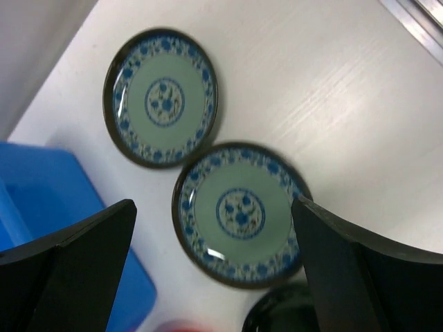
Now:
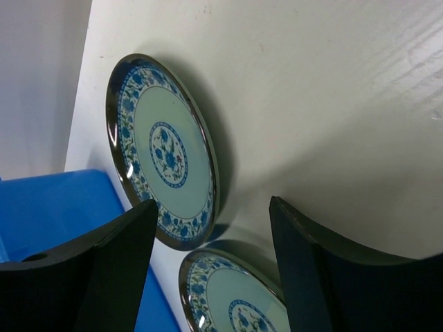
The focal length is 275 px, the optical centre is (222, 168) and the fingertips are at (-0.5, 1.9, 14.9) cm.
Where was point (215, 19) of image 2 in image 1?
[213, 12]
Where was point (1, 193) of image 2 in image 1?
out of view
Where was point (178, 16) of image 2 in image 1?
[183, 12]
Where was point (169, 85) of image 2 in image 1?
[176, 49]
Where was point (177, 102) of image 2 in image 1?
[180, 61]
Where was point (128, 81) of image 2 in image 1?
[134, 53]
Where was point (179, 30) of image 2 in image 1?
[182, 20]
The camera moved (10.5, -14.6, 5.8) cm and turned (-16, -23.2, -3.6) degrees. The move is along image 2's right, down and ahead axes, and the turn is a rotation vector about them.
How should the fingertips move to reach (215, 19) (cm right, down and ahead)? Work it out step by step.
In image 1: (213, 12)
Lens distortion: small
Corrected for the turn = (213, 12) rotated by (16, 23.2, 3.6) degrees = (360, -133)
Shift in y = -133 − 19 = -152 px
Pixels from centre = -133 − 168 = -301 px
Depth = (focal length × move down − pixels from centre × move ahead) ÷ shift = (275 × (-14.6) − (-301) × 5.8) ÷ (-152) = (-4015 − (-1745.8)) ÷ (-152) = -2269.2 ÷ (-152) = 14.9 cm
Right of the camera = (x − centre x) × depth ÷ focal length = (215 − 222) × 14.9 ÷ 275 = -0.4 cm
Down from the camera = (y − centre y) × depth ÷ focal length = (19 − 168) × 14.9 ÷ 275 = -8.1 cm
From the fingertips = (right, down, depth) − fingertips = (-0.4, -8.1, 14.9) − (-0.5, 1.9, 14.9) = (0.1, -10.0, 0.0) cm
Between the fingers? no
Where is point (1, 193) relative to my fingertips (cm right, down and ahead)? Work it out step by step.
In image 1: out of view, so can't triangulate
Depth ≈ 27.0 cm
Right of the camera ≈ -22.2 cm
Down from the camera ≈ 2.5 cm
From the fingertips = (right, down, depth) − fingertips = (-22.2, 2.5, 27.0) − (-0.5, 1.9, 14.9) = (-21.7, 0.6, 12.1) cm
Between the fingers? no
